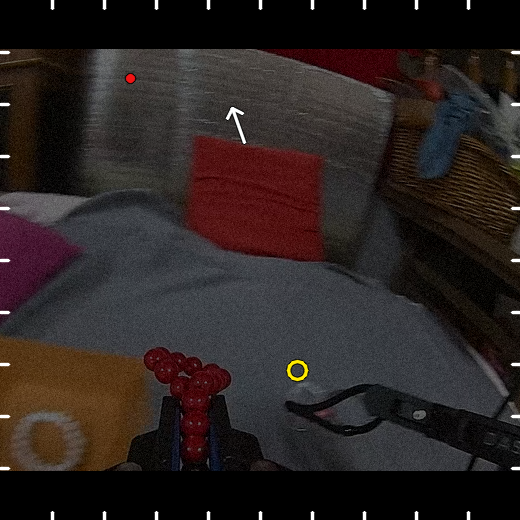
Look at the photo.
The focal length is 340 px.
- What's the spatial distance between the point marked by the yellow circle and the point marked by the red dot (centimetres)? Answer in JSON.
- {"result_cm": 94.9}
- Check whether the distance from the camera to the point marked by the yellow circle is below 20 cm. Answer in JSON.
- {"result": false}
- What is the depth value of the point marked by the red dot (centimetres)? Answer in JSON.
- {"result_cm": 88.1}
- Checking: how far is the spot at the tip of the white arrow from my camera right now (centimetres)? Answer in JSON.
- {"result_cm": 97.8}
